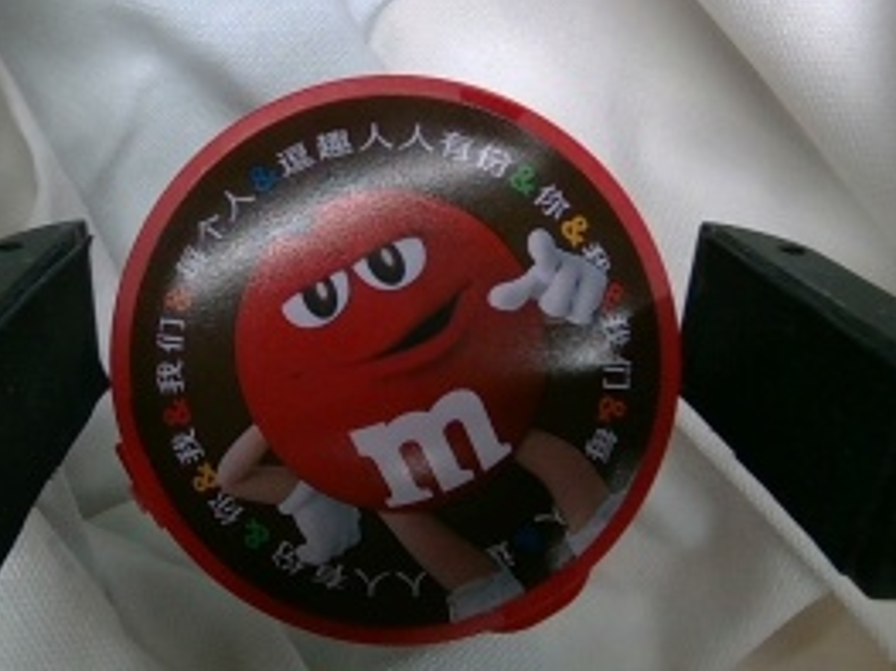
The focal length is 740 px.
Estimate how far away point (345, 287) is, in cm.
7.3
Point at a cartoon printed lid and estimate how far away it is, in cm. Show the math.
Position in the image: (396, 359)
Endpoints: (141, 233), (647, 486)
Size in pixels = sqrt((647 - 141)**2 + (486 - 233)**2) = 566 px
Physical size ~ 5.8 cm
Distance from the camera = focal length * physical size / size in pixels = 740 * 5.8 / 566 = 7.6 cm
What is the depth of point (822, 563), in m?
0.124
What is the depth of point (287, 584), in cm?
8.0
